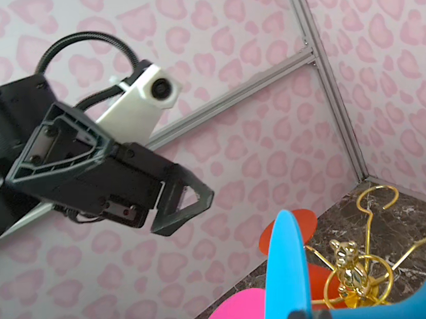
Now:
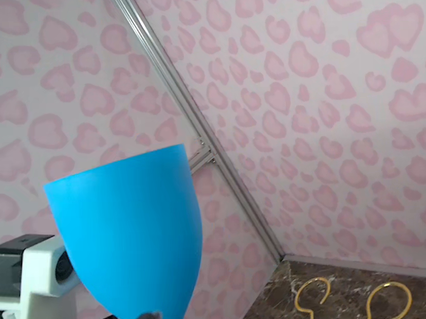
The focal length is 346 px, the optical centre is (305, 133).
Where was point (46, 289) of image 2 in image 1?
moved
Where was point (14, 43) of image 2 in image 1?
out of view
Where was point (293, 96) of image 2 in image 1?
out of view
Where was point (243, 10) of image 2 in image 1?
out of view
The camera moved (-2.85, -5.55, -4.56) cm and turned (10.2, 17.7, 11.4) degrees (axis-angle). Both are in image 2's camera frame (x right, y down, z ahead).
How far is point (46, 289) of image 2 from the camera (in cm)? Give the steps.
Same point in image 1: it moved, so can't triangulate
Estimated depth ≈ 22.0 cm
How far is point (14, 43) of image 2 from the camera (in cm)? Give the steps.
Same point in image 1: out of view, so can't triangulate
Estimated depth ≈ 70.7 cm
